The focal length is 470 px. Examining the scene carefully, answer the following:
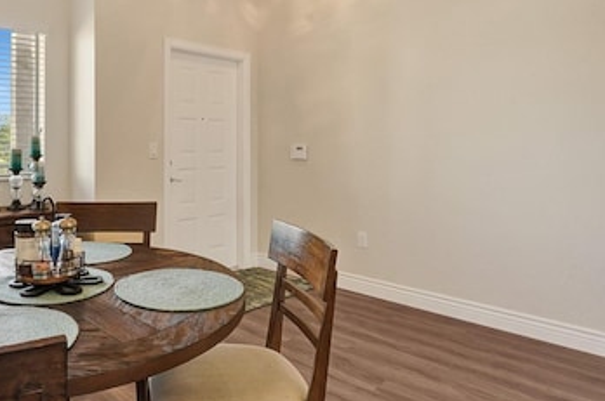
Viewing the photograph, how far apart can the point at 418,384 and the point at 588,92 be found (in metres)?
1.91

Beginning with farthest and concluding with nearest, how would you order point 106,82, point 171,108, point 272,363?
point 171,108
point 106,82
point 272,363

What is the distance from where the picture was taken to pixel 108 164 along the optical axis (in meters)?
3.16

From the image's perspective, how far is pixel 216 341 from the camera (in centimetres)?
119

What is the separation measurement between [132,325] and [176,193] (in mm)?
2724

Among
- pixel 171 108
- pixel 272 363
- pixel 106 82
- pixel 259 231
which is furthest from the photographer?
pixel 259 231

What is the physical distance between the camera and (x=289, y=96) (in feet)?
13.9

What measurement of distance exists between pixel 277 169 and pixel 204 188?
2.42 feet

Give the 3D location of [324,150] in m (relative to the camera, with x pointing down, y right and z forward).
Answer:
(-0.45, 0.14, 4.08)

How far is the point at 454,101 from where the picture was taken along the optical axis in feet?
11.3

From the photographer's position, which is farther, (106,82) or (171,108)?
(171,108)

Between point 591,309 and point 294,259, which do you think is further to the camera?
point 591,309

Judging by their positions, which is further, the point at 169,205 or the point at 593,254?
the point at 169,205

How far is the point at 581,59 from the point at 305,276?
2.42m

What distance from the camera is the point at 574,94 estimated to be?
3.07 meters

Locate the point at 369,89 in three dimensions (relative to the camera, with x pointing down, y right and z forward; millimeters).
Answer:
(-894, 488, 3783)

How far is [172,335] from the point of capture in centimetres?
113

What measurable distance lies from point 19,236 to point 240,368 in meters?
0.80

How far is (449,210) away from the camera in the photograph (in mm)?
3561

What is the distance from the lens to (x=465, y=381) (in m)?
2.69

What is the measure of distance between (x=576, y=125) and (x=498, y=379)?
1.51 metres

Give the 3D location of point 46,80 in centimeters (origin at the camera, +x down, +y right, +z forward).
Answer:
(-88, -191, 307)

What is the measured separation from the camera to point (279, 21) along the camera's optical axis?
4.22m
